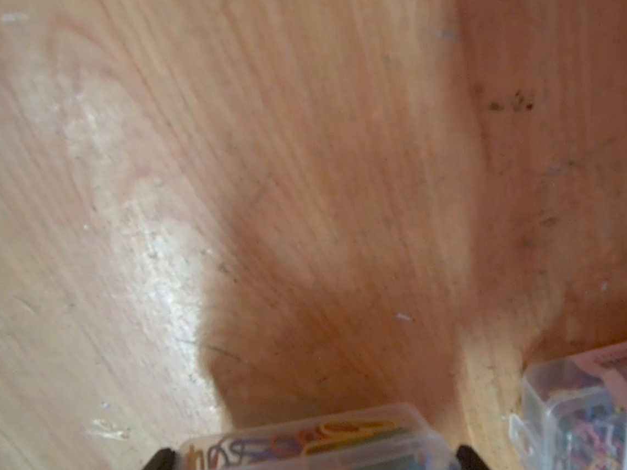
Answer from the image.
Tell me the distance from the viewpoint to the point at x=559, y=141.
9.4 centimetres
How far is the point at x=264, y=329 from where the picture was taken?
10.5 centimetres
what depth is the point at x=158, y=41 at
8.1 centimetres
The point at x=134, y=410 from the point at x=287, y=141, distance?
8.9 centimetres
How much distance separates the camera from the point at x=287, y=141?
9.0 centimetres
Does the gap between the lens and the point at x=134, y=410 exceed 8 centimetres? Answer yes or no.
yes
